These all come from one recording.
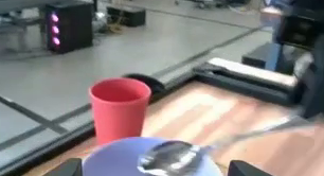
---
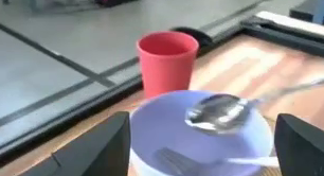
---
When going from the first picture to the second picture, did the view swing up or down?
down
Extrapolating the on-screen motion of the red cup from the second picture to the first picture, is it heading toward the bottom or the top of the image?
the bottom
